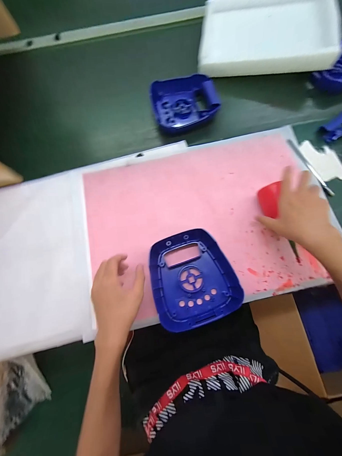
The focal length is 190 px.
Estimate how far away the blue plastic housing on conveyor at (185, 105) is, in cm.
54.7
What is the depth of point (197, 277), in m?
0.385
